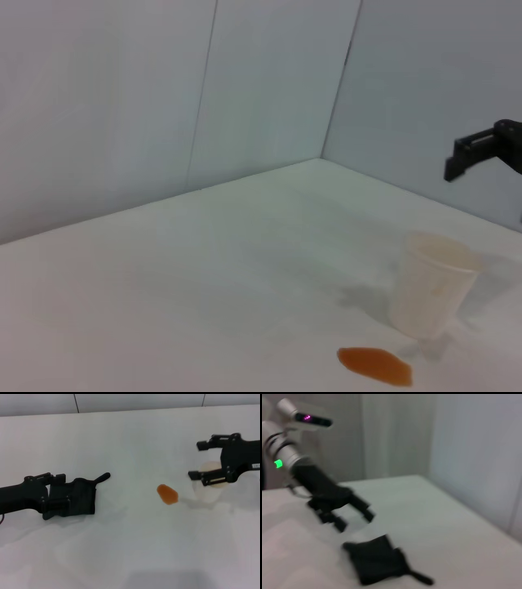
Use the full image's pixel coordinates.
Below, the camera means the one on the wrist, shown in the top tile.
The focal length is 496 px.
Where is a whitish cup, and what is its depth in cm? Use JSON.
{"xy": [430, 286], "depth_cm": 42.7}
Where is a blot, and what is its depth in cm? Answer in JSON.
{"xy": [375, 365], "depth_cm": 40.1}
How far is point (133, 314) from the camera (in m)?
0.388
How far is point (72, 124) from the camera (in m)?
0.485
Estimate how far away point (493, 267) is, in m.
0.655
